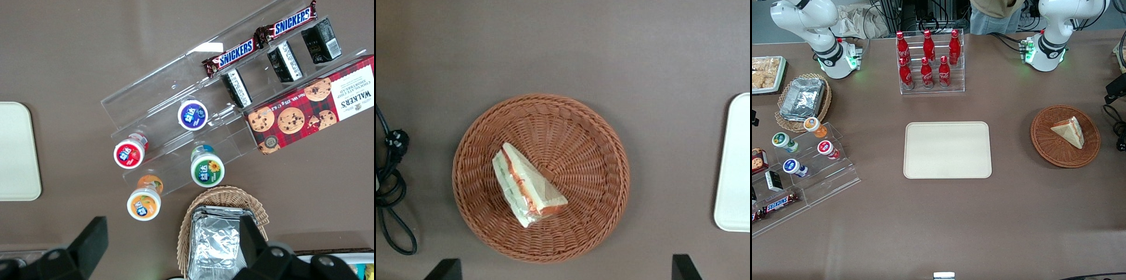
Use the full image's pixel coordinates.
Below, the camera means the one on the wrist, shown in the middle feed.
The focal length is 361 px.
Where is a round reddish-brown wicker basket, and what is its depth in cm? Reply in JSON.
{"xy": [585, 132], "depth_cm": 63.2}
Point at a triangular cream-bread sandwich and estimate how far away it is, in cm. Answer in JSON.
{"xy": [527, 186], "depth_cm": 55.4}
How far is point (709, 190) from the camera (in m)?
0.68
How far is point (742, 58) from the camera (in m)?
0.64
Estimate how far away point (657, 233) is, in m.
0.69
